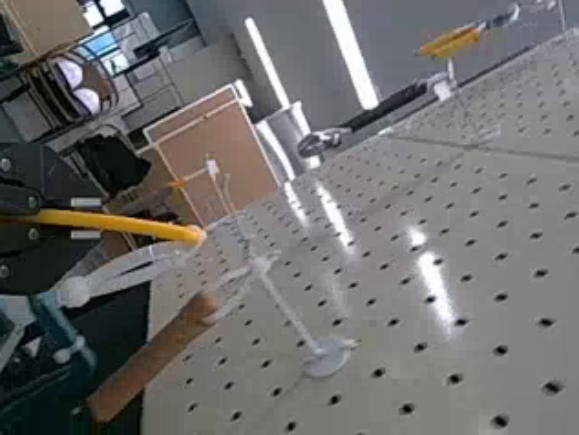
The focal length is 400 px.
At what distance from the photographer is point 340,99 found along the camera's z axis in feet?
12.09

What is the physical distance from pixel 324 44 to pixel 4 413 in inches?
141.98

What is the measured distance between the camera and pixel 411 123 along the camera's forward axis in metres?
0.62

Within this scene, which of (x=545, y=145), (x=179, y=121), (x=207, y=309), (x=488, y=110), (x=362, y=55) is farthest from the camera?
(x=179, y=121)

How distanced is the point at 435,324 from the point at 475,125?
0.34m

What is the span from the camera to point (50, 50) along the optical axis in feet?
9.09

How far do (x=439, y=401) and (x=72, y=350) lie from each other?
228mm

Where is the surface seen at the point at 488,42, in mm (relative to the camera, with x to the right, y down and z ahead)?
(953, -842, 1975)

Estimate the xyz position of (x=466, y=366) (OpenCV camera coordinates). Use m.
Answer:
(0.092, 0.078, 0.213)

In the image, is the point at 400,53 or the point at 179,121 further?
the point at 179,121

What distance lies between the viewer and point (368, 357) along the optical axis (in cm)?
24.7

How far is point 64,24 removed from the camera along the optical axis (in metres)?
2.88

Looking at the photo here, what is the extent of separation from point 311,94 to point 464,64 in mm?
2206

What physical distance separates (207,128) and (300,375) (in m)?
3.38

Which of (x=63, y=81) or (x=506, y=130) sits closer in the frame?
(x=506, y=130)

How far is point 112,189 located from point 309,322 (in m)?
2.88

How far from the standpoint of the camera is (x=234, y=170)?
11.788 feet

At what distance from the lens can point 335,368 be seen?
0.809 ft

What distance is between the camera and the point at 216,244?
52.4cm

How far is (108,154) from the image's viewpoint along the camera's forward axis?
2.85m

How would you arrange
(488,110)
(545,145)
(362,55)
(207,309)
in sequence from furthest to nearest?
(362,55) → (488,110) → (545,145) → (207,309)

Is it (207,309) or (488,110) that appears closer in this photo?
(207,309)

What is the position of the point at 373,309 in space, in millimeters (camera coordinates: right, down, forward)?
(58, 65, 283)
